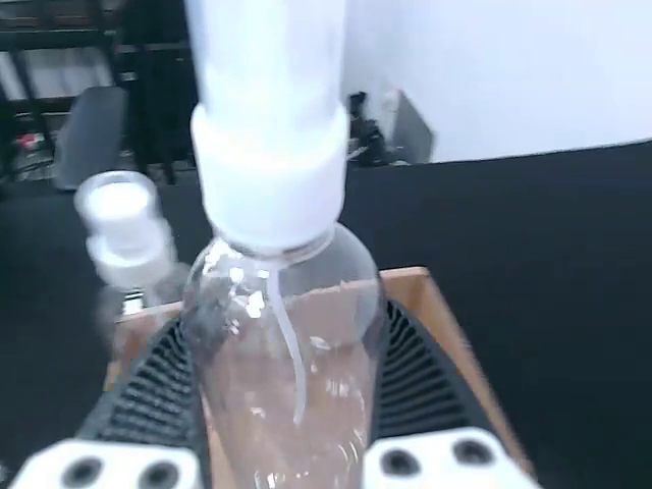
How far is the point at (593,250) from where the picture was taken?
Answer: around 0.328 meters
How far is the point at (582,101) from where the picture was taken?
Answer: around 0.656 meters
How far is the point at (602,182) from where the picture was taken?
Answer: around 0.384 meters
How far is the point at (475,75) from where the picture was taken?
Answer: around 0.944 meters
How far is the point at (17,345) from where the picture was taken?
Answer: around 0.272 meters
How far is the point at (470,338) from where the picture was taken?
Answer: around 0.270 meters
